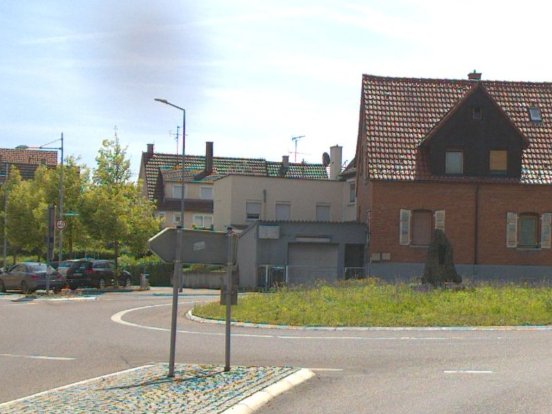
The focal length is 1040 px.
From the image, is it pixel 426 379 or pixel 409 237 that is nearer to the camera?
pixel 426 379

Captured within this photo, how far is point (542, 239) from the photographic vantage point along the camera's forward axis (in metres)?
45.7

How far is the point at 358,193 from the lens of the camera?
173 feet

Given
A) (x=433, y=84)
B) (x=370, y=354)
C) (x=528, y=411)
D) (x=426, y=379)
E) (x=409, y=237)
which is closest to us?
(x=528, y=411)

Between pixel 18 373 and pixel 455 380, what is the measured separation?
5.73m

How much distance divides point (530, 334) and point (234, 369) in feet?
28.3

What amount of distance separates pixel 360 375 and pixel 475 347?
15.8 ft

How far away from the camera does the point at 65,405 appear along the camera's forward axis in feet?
32.9

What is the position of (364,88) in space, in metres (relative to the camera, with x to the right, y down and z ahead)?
(4.24, -5.39, 49.46)

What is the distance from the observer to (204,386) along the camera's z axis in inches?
446

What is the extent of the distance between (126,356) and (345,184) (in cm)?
4424

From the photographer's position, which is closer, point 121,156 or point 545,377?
point 545,377

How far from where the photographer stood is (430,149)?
152 feet

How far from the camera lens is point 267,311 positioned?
25465 mm

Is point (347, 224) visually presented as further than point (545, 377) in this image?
Yes

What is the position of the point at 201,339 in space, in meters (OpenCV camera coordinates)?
(-1.41, 2.41, 19.80)

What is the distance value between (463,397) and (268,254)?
37027mm

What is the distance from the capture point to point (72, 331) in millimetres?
22459

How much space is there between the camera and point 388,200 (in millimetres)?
45721

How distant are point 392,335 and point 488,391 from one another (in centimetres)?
836

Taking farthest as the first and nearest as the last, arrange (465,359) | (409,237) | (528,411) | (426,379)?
(409,237) > (465,359) > (426,379) > (528,411)

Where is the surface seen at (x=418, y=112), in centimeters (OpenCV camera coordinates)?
(669, -425, 4861)

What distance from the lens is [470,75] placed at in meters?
50.9
